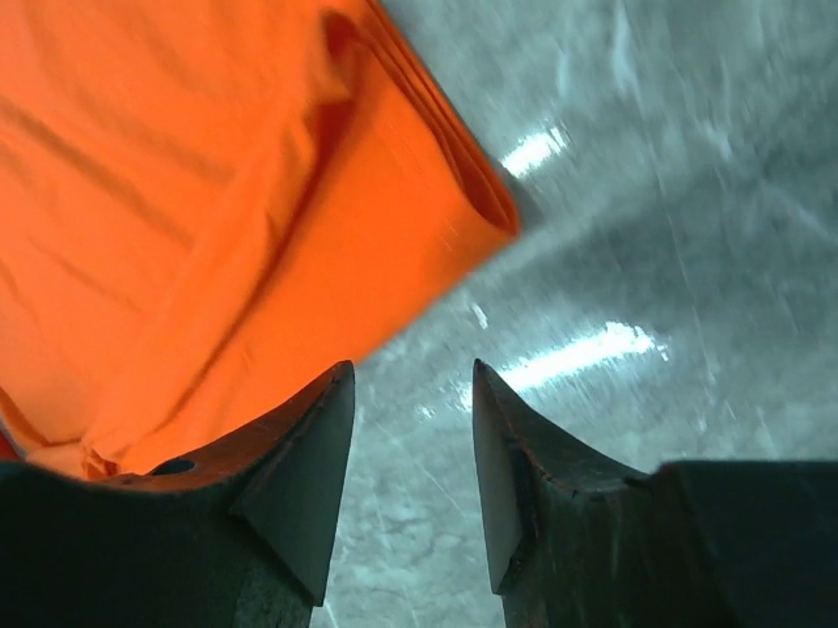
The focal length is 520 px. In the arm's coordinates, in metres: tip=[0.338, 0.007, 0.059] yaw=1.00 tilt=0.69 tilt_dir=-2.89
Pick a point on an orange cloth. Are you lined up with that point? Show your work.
Orange cloth: at (245, 186)
Going straight down, the gripper lands at: (484, 316)
Error right in the picture ≈ -0.102 m
Error up in the picture ≈ 0.039 m
Picture right, in the arm's axes = (cos(yaw), sin(yaw)) = (cos(1.00), sin(1.00)) = (0.540, 0.841)
Picture up, in the arm's axes = (-sin(yaw), cos(yaw)) = (-0.841, 0.540)
Move = error right · picture right + error up · picture up = -0.102 · (0.540, 0.841) + 0.039 · (-0.841, 0.540) = (-0.088, -0.065) m
Target = tip + move = (0.338, 0.007) + (-0.088, -0.065) = (0.250, -0.058) m
Distance to move = √((-0.088)² + (-0.065)²) = 0.109 m
Lined up (within 0.02 m)? 0.109 ≥ 0.02, so no
